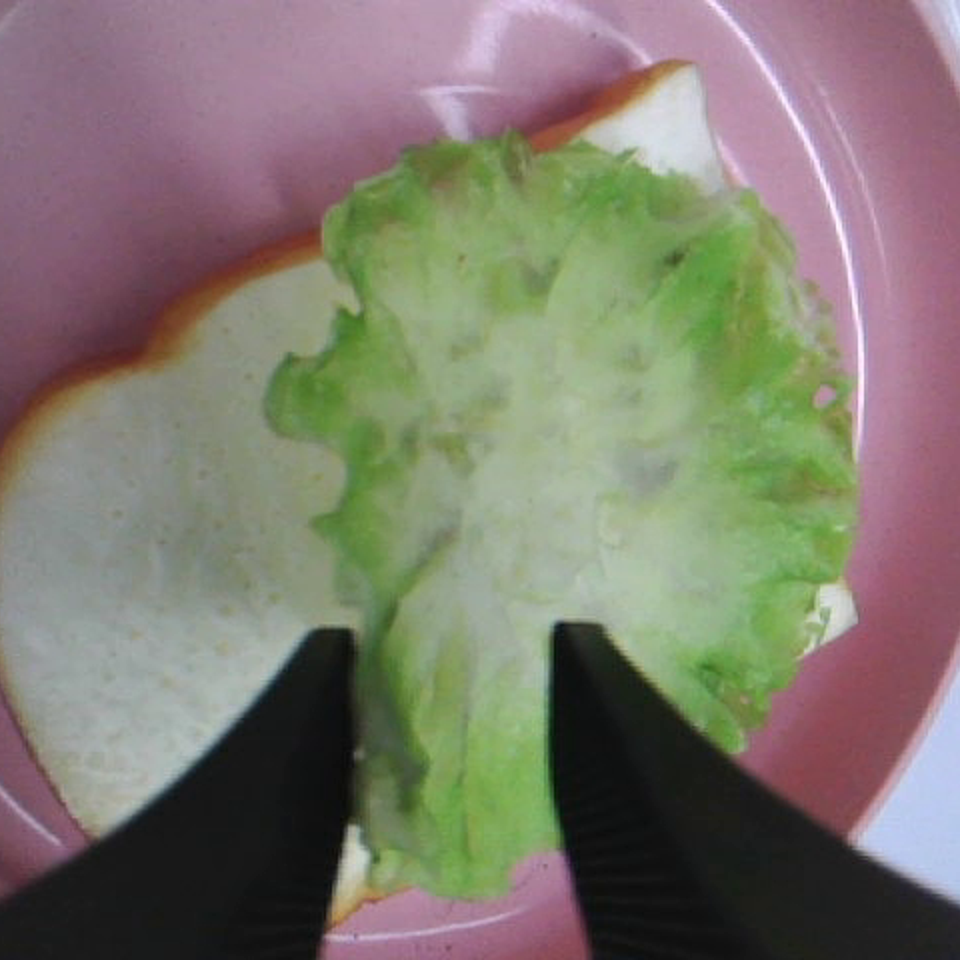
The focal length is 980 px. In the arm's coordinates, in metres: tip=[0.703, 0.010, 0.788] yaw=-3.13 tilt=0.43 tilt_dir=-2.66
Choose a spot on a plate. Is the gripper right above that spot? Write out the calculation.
Plate: at (41, 169)
Spot straight below the gripper: (404, 652)
Error right in the image ≈ -0.041 m
Error up in the image ≈ 0.063 m
Image right, in the arm's axes = (cos(yaw), sin(yaw)) = (cos(-3.13), sin(-3.13)) = (-1.000, -0.012)
Image up, in the arm's axes = (-sin(yaw), cos(yaw)) = (0.012, -1.000)
Move = error right × image right + error up × image up = -0.041 × (-1.000, -0.012) + 0.063 × (0.012, -1.000) = (0.042, -0.063) m
Goal = tip + move = (0.703, 0.010) + (0.042, -0.063) = (0.745, -0.053) m
Distance to move = √(0.042² + (-0.063)²) = 0.076 m
Lined up (within 0.02 m)? 0.076 ≥ 0.02, so no
